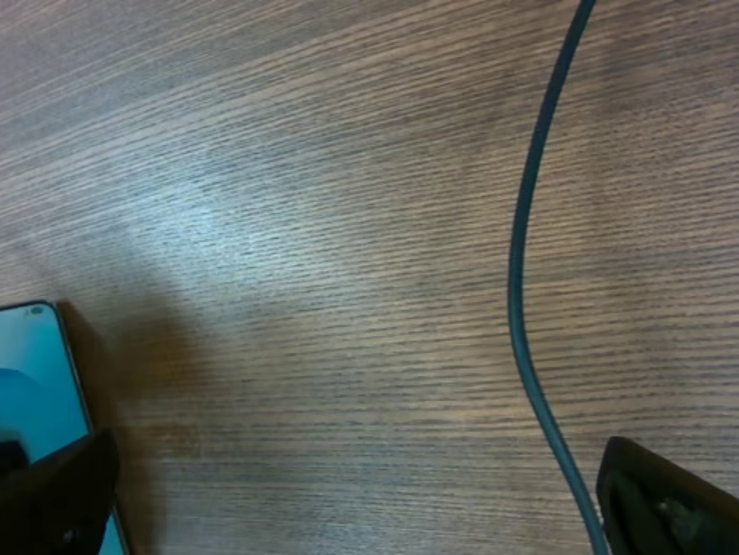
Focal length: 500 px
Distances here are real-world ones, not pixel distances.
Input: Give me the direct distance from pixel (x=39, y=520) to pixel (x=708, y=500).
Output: 9.5 centimeters
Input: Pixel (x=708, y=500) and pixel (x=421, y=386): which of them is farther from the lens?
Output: Pixel (x=421, y=386)
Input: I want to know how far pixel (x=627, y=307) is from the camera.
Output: 15.9 centimeters
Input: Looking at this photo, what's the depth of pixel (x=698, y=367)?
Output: 15.4 centimeters
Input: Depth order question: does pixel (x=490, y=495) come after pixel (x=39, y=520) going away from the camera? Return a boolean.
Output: True
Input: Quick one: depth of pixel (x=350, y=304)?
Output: 18.7 centimeters
